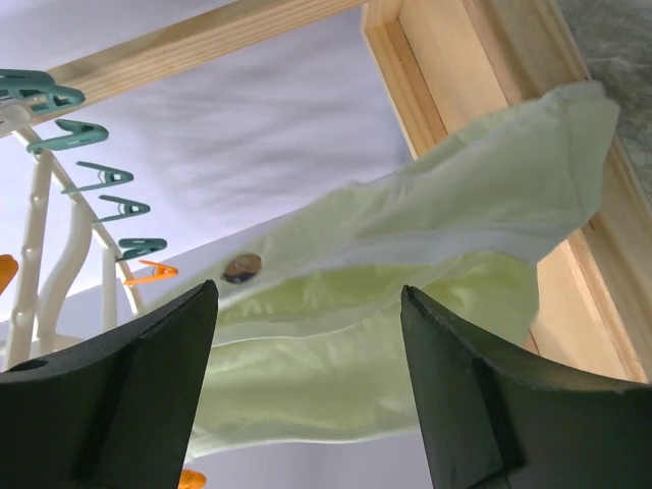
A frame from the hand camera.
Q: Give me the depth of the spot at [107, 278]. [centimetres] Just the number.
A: 50.0
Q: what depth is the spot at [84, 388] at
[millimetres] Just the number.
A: 69
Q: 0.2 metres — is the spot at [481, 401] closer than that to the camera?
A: Yes.
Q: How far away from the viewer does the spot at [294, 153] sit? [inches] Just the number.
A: 27.0
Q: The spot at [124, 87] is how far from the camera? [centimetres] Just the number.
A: 39.3
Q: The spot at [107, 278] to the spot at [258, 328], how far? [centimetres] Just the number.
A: 40.9
